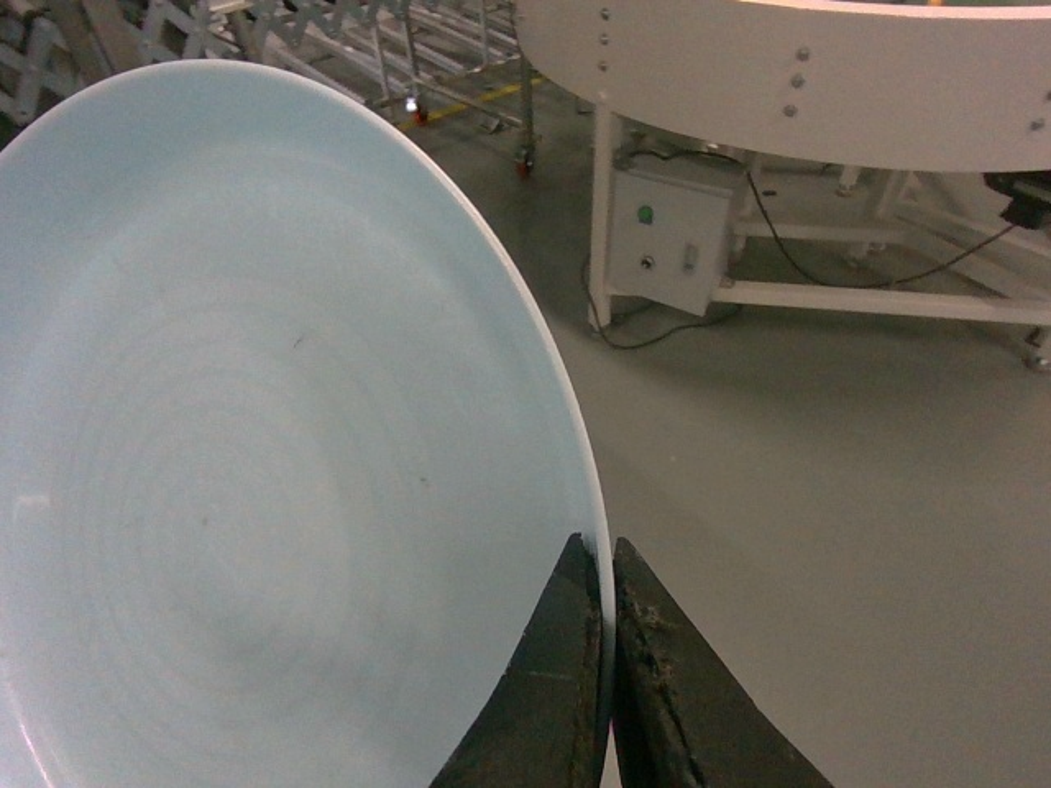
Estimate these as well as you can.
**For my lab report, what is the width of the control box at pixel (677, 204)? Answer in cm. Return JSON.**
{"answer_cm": 26.1}

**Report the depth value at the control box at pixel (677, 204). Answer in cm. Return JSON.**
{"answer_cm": 139.9}

